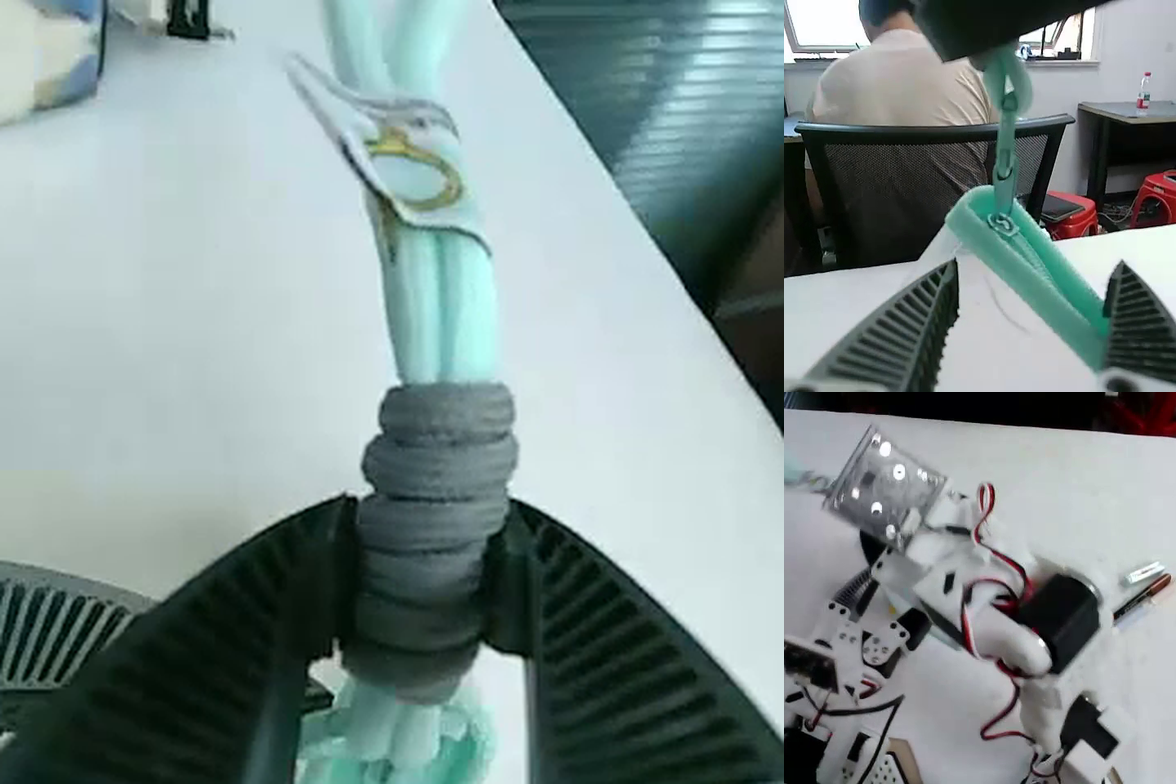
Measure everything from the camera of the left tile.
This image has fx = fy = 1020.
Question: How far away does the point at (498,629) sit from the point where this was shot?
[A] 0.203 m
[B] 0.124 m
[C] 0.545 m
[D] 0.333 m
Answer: B

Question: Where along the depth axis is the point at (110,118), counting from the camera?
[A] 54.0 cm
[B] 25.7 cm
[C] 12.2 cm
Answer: A

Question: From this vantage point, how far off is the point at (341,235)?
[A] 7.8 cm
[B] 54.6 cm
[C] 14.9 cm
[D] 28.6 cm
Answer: B

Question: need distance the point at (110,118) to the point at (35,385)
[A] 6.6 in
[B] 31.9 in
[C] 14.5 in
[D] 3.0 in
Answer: A

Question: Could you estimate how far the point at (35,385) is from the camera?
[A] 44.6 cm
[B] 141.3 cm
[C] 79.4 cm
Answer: A

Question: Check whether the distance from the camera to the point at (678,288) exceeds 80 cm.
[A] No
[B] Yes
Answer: A

